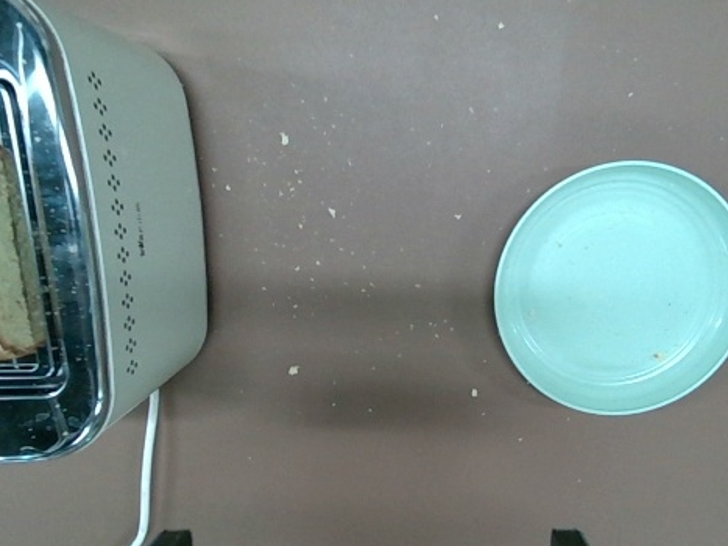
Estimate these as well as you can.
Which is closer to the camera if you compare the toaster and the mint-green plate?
Of the toaster and the mint-green plate, the camera is closer to the toaster.
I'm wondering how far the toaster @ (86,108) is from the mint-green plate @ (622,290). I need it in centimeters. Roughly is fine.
Measured point to point, the mint-green plate @ (622,290) and the toaster @ (86,108) are 39 centimeters apart.
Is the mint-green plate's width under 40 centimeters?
yep
